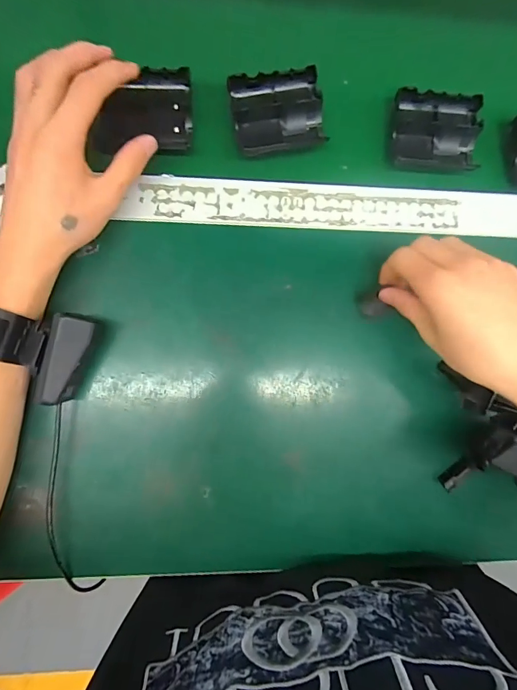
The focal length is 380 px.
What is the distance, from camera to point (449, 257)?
0.272 meters

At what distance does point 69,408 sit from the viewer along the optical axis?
12.98 inches

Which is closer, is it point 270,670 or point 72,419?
point 270,670

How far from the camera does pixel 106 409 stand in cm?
32.5

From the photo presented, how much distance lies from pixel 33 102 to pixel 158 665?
15.48 inches

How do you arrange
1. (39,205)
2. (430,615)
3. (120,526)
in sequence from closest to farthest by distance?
(430,615) < (39,205) < (120,526)

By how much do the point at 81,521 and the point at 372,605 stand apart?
0.763 ft

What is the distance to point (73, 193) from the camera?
276 millimetres

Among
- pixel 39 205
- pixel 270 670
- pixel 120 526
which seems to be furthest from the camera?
pixel 120 526

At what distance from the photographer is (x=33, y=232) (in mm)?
268

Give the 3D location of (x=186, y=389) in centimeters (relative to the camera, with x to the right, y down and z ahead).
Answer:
(-6.2, 3.8, 33.0)

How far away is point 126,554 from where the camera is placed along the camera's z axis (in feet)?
1.055

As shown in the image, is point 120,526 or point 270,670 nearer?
point 270,670

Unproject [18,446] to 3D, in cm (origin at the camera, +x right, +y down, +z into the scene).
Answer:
(-18.7, 7.9, 29.9)

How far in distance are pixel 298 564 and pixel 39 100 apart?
0.405m

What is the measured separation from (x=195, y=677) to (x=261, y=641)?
0.042 metres

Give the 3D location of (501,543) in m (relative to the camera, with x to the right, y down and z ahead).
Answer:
(0.221, 0.181, 0.350)

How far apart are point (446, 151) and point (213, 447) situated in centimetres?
34.6

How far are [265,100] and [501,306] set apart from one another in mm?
263

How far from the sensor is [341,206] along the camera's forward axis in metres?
0.352

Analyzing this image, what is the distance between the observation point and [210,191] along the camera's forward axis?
342 mm

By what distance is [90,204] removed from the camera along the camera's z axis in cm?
28.7
